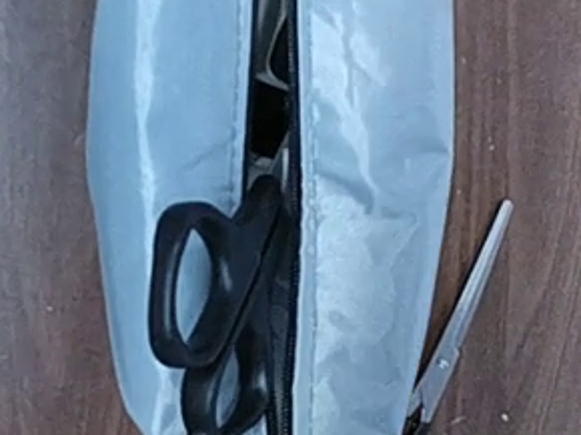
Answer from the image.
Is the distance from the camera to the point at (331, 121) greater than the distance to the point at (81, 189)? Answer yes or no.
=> no
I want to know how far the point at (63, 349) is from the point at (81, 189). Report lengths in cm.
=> 5.8 centimeters
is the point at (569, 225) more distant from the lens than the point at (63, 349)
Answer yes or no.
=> yes
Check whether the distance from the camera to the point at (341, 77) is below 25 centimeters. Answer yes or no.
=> yes
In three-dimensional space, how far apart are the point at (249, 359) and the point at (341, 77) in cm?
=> 6.2 centimeters
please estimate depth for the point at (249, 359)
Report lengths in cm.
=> 13.7 centimeters
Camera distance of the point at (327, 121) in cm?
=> 14.4 centimeters
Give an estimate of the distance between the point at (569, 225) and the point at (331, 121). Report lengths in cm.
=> 17.5 centimeters
